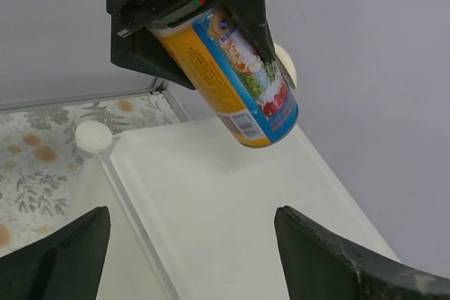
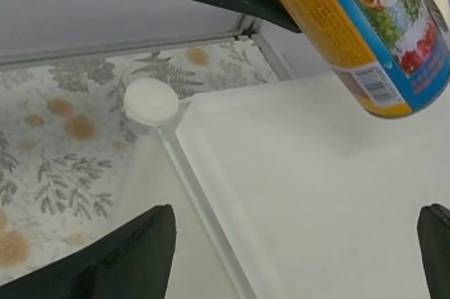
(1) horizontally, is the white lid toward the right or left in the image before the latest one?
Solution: left
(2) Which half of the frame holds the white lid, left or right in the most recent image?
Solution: left
